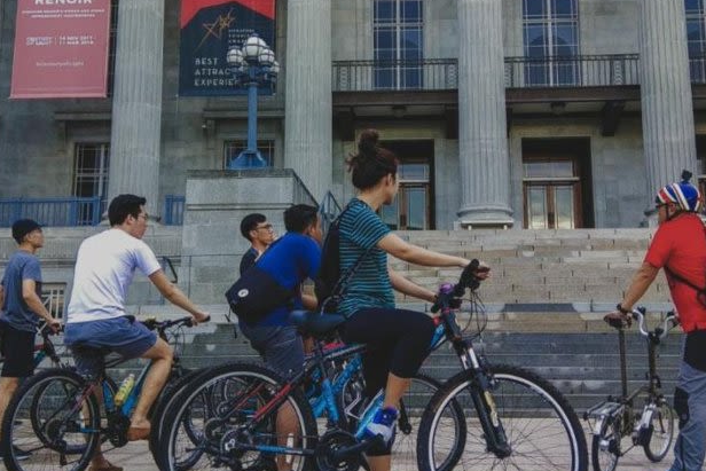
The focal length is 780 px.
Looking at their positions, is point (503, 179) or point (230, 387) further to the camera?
point (503, 179)

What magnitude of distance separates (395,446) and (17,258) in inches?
144

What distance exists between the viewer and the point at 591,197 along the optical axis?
75.8 feet

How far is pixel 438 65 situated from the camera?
23.7m

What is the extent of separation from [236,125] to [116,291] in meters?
19.2

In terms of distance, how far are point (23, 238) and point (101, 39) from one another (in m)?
14.4

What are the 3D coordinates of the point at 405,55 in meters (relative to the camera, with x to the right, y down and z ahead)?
(1.62, -5.58, 24.24)

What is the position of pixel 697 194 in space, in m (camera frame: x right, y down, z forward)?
(2.31, -0.28, 5.20)

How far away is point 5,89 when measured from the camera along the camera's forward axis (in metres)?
24.2

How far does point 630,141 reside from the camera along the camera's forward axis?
23106 millimetres

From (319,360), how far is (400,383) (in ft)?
1.46

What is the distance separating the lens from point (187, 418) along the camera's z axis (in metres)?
4.01

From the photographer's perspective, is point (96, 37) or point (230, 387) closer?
point (230, 387)

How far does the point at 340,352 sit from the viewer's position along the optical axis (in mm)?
3924

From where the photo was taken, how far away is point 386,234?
12.8ft

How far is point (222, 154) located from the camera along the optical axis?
2395 cm

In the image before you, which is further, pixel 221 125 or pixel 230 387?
pixel 221 125

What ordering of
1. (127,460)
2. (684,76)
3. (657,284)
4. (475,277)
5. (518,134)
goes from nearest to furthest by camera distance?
(475,277) → (127,460) → (657,284) → (684,76) → (518,134)

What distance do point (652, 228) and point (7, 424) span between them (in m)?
15.8

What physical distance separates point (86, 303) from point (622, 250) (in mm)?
13355

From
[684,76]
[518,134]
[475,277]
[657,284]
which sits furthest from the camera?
[518,134]

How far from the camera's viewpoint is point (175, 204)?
74.1 ft

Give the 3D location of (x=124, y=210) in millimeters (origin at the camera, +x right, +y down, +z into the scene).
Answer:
(-1587, -175, 5469)
